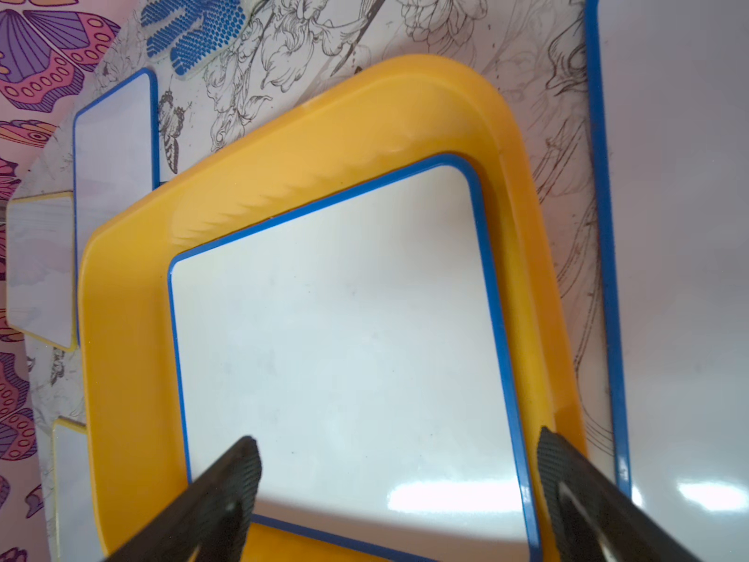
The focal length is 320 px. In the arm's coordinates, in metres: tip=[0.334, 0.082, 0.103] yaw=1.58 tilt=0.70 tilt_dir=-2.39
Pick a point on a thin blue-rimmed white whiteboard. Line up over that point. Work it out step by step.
Thin blue-rimmed white whiteboard: pixel (342, 354)
Going straight down, the gripper lands at: (481, 380)
Gap right in the picture ≈ -0.094 m
Gap up in the picture ≈ 0.004 m
Picture right, in the arm's axes = (cos(yaw), sin(yaw)) = (cos(1.58), sin(1.58)) = (-0.009, 1.000)
Picture up, in the arm's axes = (-sin(yaw), cos(yaw)) = (-1.000, -0.009)
Move = gap right · picture right + gap up · picture up = -0.094 · (-0.009, 1.000) + 0.004 · (-1.000, -0.009) = (-0.003, -0.094) m
Target = tip + move = (0.334, 0.082) + (-0.003, -0.094) = (0.331, -0.012) m
Length of the move = √((-0.003)² + (-0.094)²) = 0.094 m
Already lined up (within 0.02 m)? 0.094 ≥ 0.02, so no
